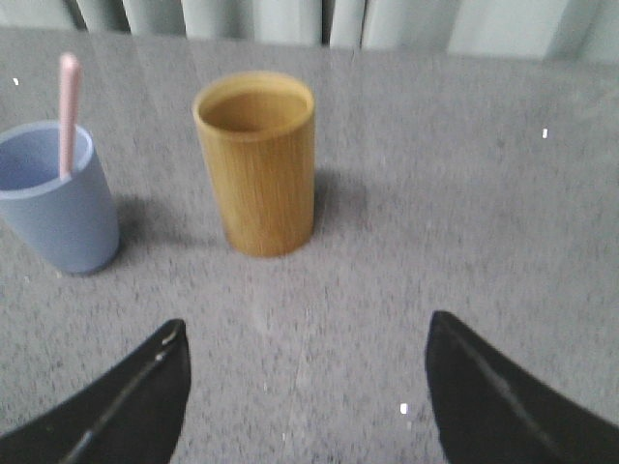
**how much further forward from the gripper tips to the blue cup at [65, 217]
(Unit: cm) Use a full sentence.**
Depth-wise, along the approach, the blue cup at [65, 217] lies in front of the fingers by 20.7 cm.

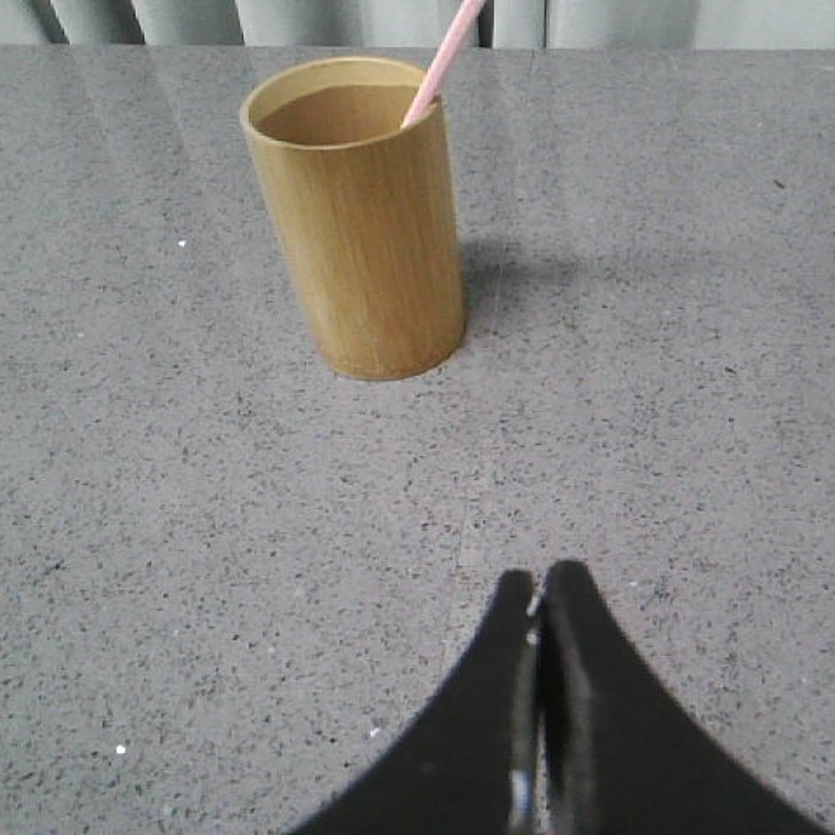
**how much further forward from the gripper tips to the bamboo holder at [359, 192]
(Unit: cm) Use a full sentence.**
Depth-wise, along the approach, the bamboo holder at [359, 192] lies in front of the fingers by 25.3 cm.

